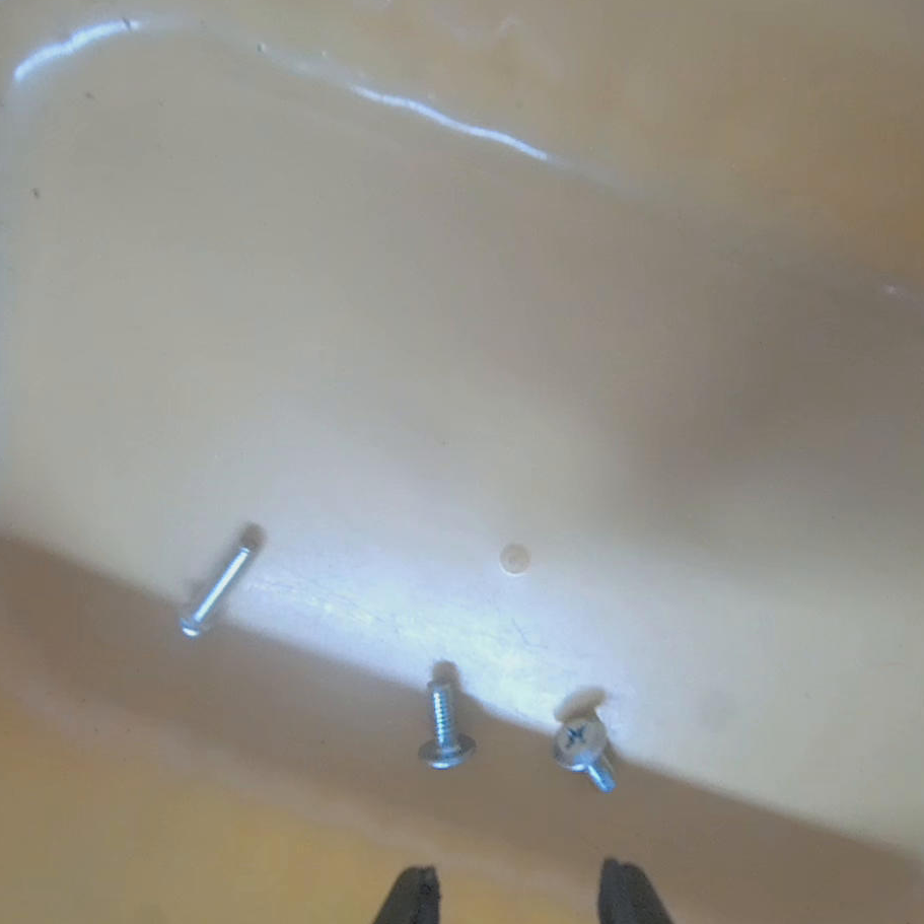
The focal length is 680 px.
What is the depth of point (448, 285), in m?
0.122
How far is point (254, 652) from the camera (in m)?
0.150
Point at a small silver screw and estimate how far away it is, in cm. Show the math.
Location: (449, 748)
Edges: (429, 683), (452, 767)
Size in the image = √((452 − 429)² + (767 − 683)²) = 87 px
Actual size ≈ 2.0 cm
Distance from the camera = focal length × actual size / size in the image = 680 × 2.0 / 87 = 15.6 cm
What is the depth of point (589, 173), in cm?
11.4
